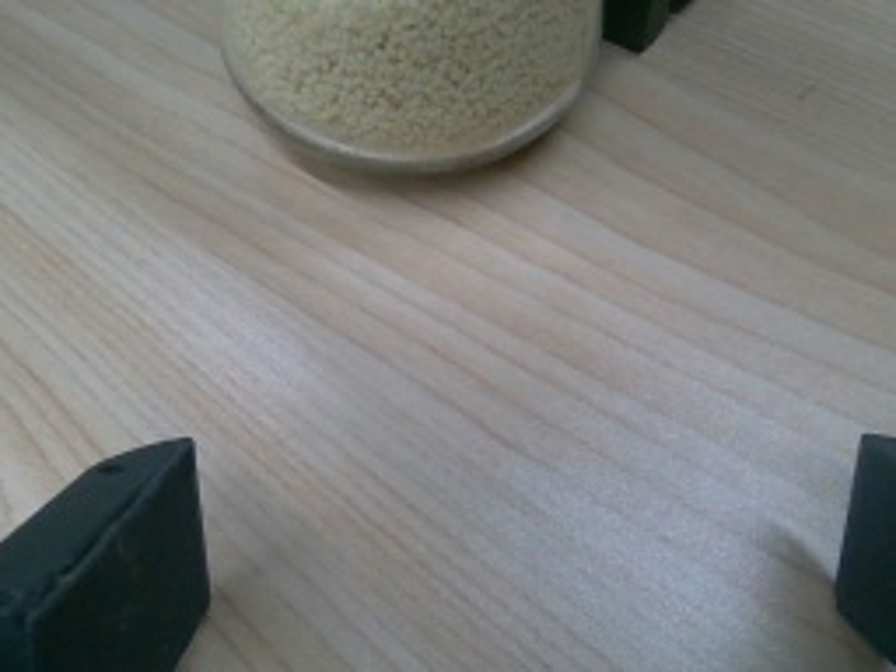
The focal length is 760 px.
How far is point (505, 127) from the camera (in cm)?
11.5
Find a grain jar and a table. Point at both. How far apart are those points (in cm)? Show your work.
Grain jar: pixel (414, 68), depth ≈ 10.7 cm
Table: pixel (582, 435), depth ≈ 10.4 cm
Difference in the image plane ≈ 5.7 cm
Depth difference = 10.7 - 10.4 = 0.3 cm
Total distance = sqrt(difference in the image plane^2 + depth difference^2) = sqrt(5.7^2 + 0.3^2) = 5.7 cm
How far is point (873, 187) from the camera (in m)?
0.126
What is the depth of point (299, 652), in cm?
9.0
